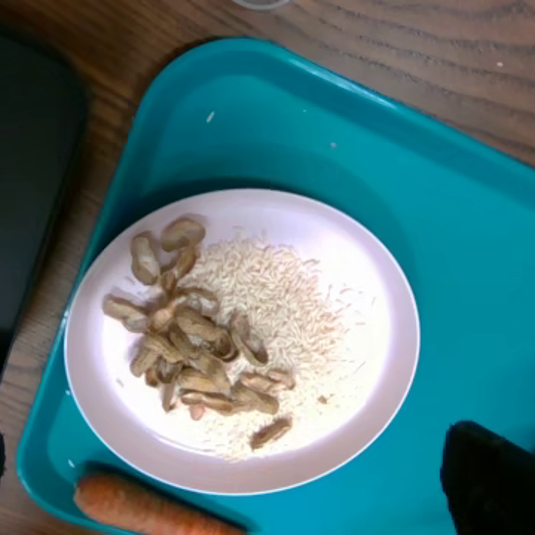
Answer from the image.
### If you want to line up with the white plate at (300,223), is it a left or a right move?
right

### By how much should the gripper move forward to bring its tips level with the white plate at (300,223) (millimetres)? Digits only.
156

